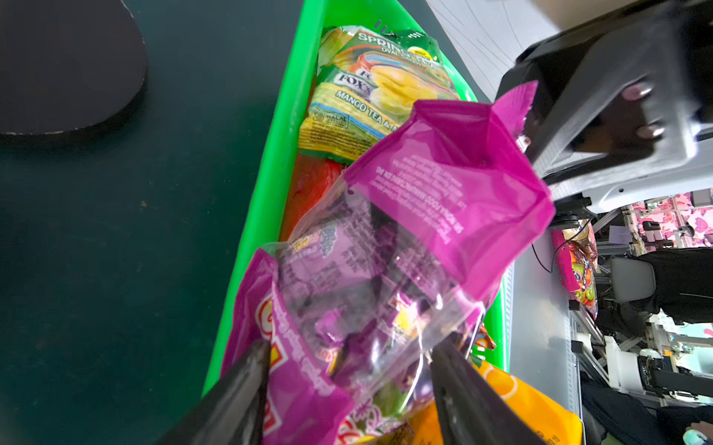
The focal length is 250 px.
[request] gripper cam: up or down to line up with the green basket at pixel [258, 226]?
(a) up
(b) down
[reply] (a)
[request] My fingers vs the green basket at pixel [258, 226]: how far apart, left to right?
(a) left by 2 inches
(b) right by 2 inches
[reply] (a)
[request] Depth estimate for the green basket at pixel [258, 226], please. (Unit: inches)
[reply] 5 inches
